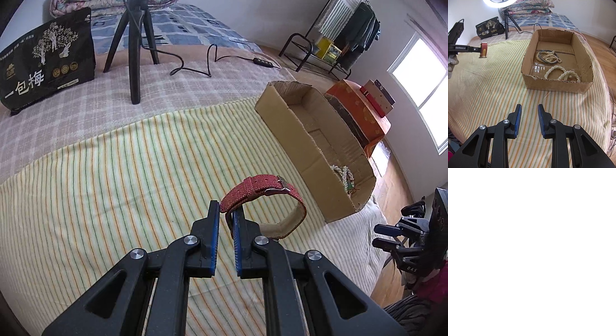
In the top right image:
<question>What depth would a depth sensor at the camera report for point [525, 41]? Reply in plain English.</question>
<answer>That's 34.2 centimetres.</answer>
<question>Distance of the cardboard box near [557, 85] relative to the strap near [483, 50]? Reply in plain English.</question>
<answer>Straight line: 24.2 centimetres.</answer>
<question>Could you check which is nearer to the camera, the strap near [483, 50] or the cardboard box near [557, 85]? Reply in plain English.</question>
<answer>The cardboard box, by the look of it.</answer>
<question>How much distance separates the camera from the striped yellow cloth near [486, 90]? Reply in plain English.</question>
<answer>21.9 centimetres, roughly.</answer>
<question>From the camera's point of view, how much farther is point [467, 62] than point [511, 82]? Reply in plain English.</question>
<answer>It's 10.4 centimetres deeper.</answer>
